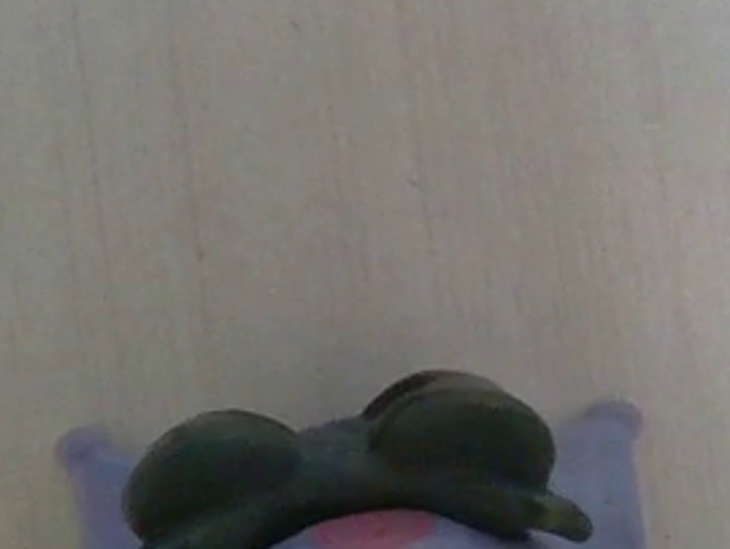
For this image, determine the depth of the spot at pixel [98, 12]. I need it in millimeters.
Approximately 101 mm
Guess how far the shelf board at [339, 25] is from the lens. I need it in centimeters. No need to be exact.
Approximately 10 cm
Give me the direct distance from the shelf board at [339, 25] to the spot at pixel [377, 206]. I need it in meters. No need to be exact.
Approximately 0.02 m
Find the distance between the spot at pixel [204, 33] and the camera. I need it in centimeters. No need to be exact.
Approximately 10 cm
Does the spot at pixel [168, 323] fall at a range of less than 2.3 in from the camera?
No
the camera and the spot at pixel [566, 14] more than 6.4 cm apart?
Yes
